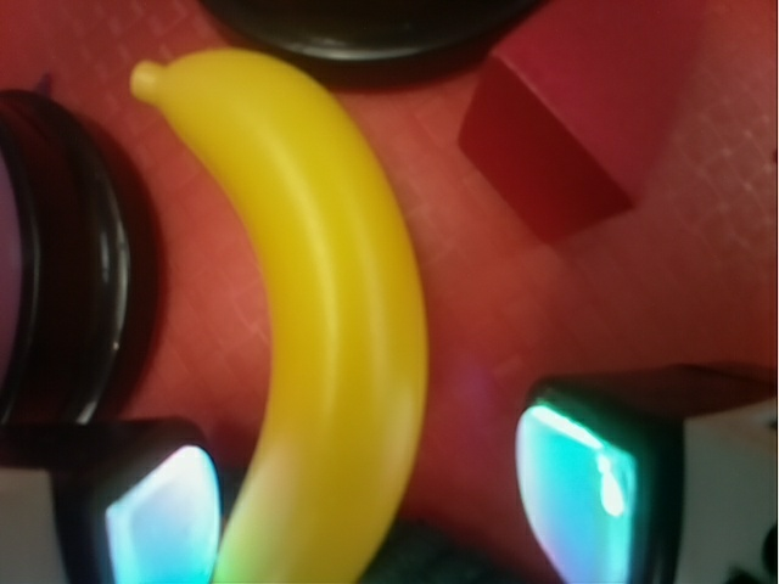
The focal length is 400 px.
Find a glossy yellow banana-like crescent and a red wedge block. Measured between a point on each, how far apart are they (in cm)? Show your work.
Glossy yellow banana-like crescent: at (329, 305), depth ≈ 5.5 cm
Red wedge block: at (553, 147), depth ≈ 5.3 cm
Difference across the image ≈ 3.7 cm
Depth difference = 5.5 − 5.3 = 0.2 cm
Distance = √(difference across the image² + depth difference²) = √(3.7² + 0.2²) = 3.7 cm
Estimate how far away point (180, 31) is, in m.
0.083
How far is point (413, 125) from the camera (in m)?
0.079
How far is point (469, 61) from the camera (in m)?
0.076
